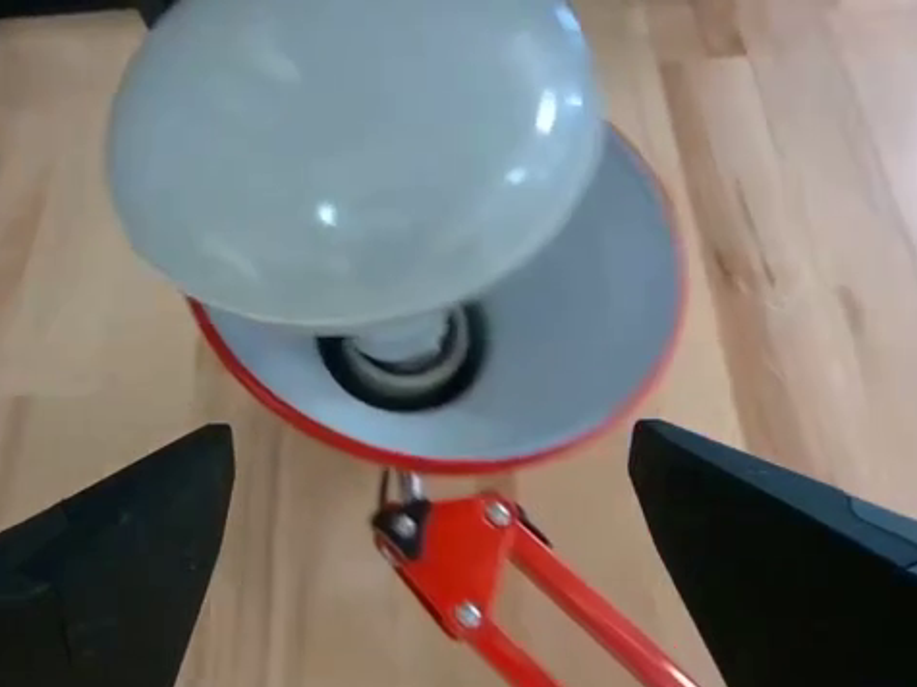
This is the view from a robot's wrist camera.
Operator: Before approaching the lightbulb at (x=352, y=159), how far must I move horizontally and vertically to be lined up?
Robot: left by 1.7 centimetres, up by 4.8 centimetres
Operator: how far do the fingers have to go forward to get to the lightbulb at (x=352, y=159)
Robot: about 1.6 centimetres
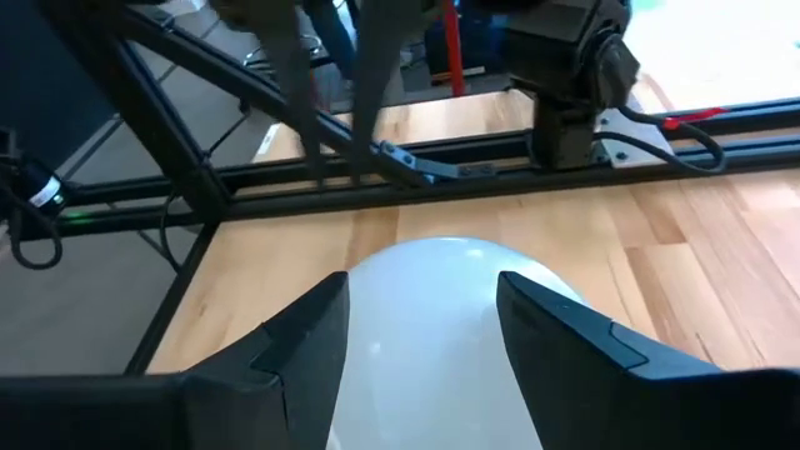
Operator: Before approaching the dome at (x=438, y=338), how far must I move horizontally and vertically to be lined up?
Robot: right by 0.1 centimetres, down by 1.6 centimetres
